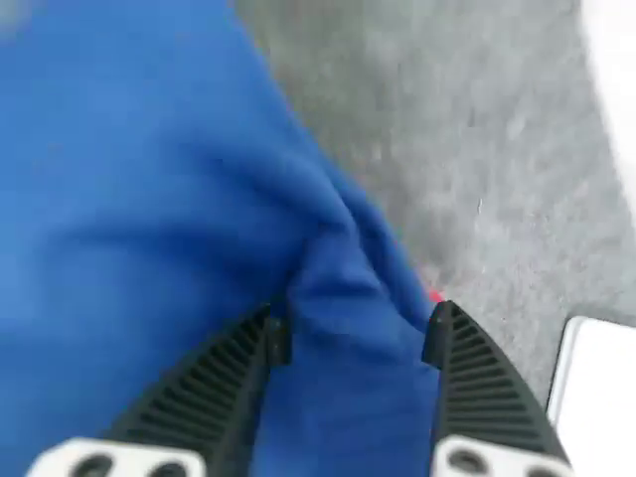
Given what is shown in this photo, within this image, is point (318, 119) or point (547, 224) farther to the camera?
point (547, 224)

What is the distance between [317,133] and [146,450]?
0.170 m

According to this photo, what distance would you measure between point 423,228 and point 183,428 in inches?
7.06

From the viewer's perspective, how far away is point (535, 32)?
0.252m

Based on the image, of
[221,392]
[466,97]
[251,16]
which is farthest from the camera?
[466,97]

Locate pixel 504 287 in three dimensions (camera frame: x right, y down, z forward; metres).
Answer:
(0.108, 0.030, 0.257)

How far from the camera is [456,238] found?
0.244 meters

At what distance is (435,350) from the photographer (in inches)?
4.68

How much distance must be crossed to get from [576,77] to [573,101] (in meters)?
0.014

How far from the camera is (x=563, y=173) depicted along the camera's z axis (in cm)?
26.5

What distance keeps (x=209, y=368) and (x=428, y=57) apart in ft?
0.643

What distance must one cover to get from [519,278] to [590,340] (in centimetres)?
6.8

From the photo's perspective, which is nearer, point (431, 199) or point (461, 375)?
point (461, 375)

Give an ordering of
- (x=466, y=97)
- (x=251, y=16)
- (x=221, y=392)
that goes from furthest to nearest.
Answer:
1. (x=466, y=97)
2. (x=251, y=16)
3. (x=221, y=392)

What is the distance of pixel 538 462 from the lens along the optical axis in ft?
0.230

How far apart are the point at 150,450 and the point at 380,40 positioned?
0.208 m

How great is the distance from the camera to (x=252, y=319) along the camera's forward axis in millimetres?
122

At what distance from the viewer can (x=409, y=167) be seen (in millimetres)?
232

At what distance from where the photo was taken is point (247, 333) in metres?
0.118

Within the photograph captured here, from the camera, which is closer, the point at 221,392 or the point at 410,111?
the point at 221,392

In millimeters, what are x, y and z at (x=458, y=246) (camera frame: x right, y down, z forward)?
(79, 7, 245)

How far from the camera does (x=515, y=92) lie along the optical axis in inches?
9.87

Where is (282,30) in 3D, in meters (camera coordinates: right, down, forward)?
(-0.014, -0.095, 0.210)
